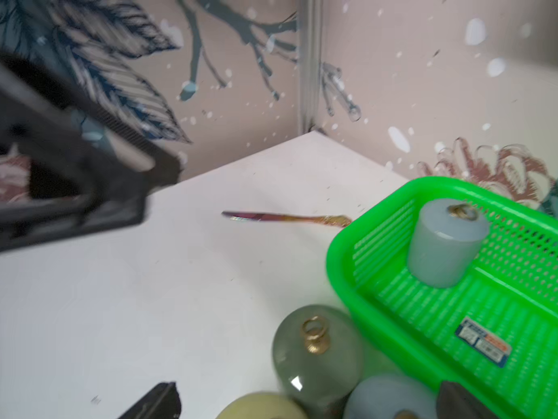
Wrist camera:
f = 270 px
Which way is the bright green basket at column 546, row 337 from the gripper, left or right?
right

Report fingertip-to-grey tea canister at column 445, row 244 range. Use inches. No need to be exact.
11 inches

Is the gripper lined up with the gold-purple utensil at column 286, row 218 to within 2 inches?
no

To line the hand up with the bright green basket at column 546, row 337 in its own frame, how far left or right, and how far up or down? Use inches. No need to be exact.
11 inches right, 6 inches down

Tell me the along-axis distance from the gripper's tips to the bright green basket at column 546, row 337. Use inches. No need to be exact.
7 inches

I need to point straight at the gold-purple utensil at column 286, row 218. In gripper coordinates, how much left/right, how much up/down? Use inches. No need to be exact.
1 inch left / 4 inches down

